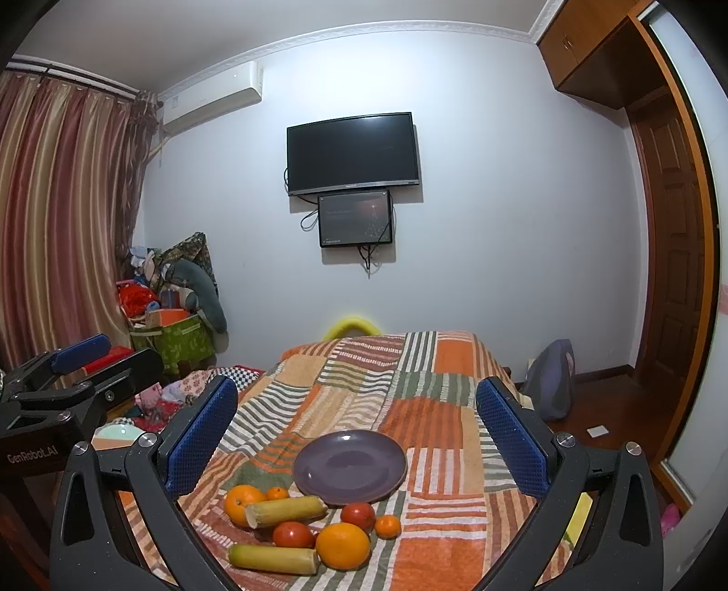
Of the spot at column 343, row 274 and the spot at column 243, row 515, the more distant from the viewpoint is the spot at column 343, row 274.
The spot at column 314, row 250 lies at a distance from the spot at column 343, row 274 of about 0.21m.
Taking depth into account, the spot at column 463, row 110 and the spot at column 243, row 515 are 1.88m apart.
The distance from the camera to the spot at column 235, row 170 is 1.55m.
The camera sees the spot at column 463, row 110 at a depth of 1.32m.
Along the camera's viewing axis, the spot at column 314, row 250 is 1.57m out.
